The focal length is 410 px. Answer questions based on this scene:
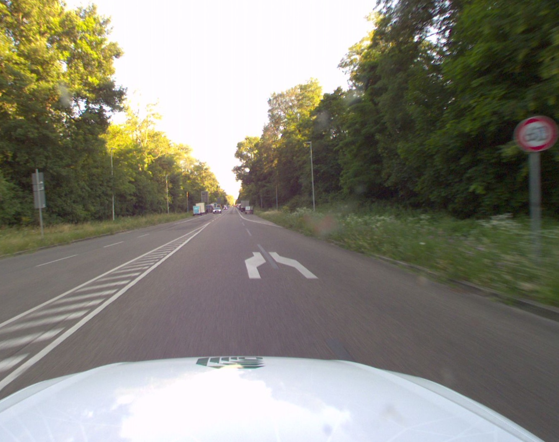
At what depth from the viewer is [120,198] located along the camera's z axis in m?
52.3

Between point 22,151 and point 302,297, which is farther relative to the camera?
point 22,151

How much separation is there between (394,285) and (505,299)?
1914 millimetres

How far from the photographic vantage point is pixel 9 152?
2539cm

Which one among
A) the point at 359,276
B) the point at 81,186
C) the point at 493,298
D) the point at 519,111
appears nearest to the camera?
the point at 493,298

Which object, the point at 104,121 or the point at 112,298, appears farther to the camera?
the point at 104,121

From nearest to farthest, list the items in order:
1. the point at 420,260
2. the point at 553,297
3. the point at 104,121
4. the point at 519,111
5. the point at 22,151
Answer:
the point at 553,297 → the point at 420,260 → the point at 519,111 → the point at 22,151 → the point at 104,121

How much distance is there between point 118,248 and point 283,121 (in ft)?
187

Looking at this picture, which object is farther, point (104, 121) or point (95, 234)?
point (104, 121)

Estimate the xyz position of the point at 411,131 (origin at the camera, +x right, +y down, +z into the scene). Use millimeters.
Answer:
(7527, -5257, 24981)

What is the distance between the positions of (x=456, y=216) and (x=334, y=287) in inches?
582

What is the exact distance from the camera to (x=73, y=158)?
31.5 metres

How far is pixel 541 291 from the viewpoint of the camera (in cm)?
653

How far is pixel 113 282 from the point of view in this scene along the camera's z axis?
27.8ft

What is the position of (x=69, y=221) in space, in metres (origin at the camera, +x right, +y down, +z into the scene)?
(-18.88, 0.04, 34.17)

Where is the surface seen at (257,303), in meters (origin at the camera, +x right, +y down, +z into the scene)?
(-0.41, 1.32, 6.71)

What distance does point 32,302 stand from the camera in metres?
6.74

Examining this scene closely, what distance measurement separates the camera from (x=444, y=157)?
18589 millimetres

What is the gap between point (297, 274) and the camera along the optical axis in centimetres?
963

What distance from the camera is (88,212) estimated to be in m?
37.8

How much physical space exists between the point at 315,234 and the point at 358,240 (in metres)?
6.92

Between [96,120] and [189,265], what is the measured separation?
2282 cm

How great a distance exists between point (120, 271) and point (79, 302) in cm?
341
